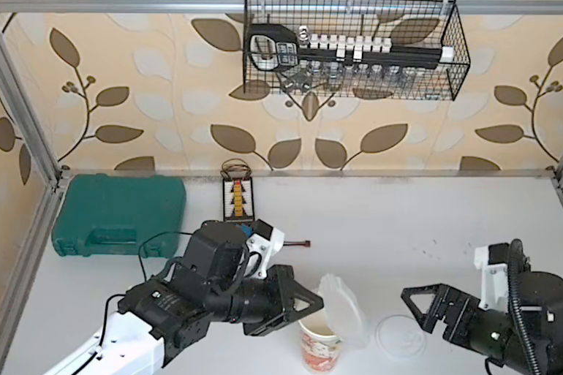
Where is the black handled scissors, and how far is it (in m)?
(279, 33), 0.817 m
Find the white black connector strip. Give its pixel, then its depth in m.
(327, 44), 0.831 m
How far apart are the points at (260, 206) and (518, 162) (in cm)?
60.9
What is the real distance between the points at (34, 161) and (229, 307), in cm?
79.6
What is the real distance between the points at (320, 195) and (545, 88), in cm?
50.9
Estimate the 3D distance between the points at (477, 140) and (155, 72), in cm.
71.0
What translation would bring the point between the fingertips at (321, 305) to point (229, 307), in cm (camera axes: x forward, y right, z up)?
-10.4, -11.9, 1.2
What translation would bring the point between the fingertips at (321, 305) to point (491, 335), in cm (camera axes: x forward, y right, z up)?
-9.1, 20.1, -2.4
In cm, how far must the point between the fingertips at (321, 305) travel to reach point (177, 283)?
22.5
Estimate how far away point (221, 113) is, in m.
1.14
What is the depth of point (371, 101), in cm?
114.0
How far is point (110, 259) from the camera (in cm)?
108.4
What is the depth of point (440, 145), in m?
1.22
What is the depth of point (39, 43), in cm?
102.6
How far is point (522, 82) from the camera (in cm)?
109.0
